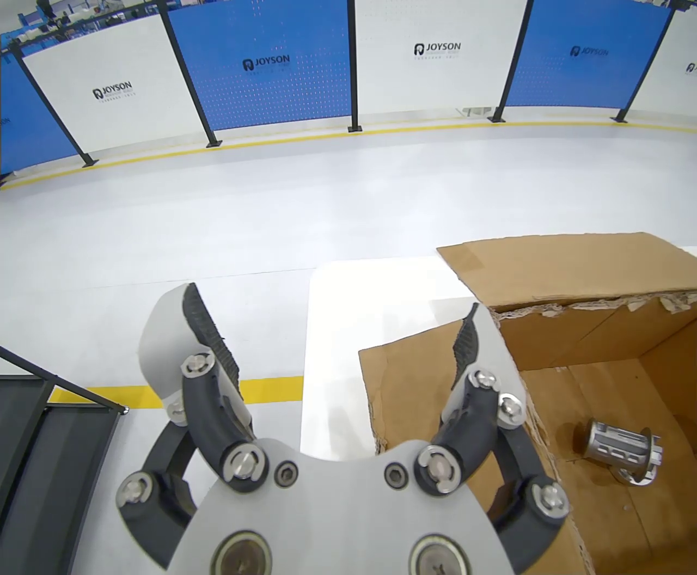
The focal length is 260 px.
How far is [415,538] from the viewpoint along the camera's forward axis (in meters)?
0.061

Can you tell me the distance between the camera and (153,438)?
0.919 metres

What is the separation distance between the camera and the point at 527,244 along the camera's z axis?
284 mm

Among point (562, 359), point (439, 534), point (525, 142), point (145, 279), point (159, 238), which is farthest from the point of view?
point (525, 142)

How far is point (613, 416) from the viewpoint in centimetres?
29.5

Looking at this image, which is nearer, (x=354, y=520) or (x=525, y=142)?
(x=354, y=520)

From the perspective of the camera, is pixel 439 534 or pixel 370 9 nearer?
pixel 439 534

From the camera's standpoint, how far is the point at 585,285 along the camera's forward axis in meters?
0.234

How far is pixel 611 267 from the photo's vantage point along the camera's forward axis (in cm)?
24.8

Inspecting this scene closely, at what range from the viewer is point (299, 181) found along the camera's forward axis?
1.982 m

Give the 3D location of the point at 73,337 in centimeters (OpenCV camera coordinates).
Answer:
(-129.9, 21.2, 120.1)

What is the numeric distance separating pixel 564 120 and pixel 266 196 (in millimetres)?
3207

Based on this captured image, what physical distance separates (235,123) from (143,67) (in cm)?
83.1

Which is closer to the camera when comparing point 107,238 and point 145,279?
point 145,279

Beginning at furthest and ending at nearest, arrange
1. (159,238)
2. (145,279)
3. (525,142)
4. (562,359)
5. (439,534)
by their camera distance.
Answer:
(525,142)
(159,238)
(145,279)
(562,359)
(439,534)

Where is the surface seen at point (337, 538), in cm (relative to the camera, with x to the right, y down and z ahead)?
(0.0, 6.0, 6.1)

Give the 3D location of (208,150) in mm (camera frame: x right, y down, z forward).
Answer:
(-1260, -1402, 2473)

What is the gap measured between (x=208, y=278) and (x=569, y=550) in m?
1.542

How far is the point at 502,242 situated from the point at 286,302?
3.548 ft

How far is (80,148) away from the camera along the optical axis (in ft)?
7.986

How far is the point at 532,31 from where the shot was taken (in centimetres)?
198.8

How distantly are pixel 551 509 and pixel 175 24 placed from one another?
3101mm

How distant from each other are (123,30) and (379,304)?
10.097 feet
